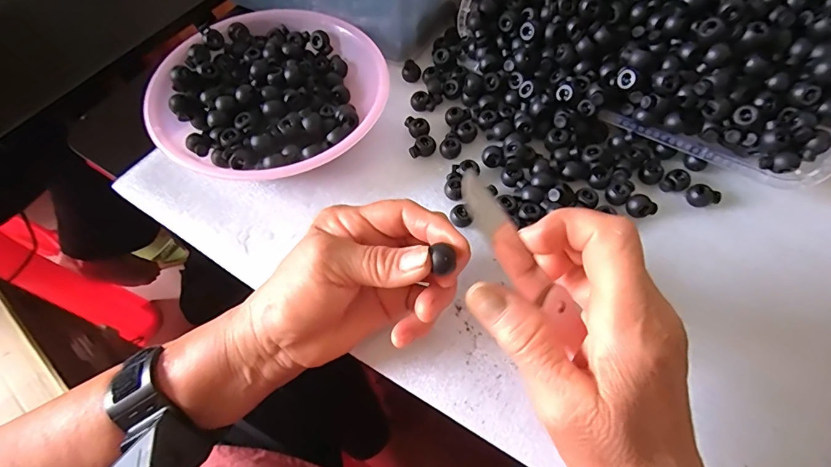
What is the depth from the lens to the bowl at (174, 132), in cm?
37.2
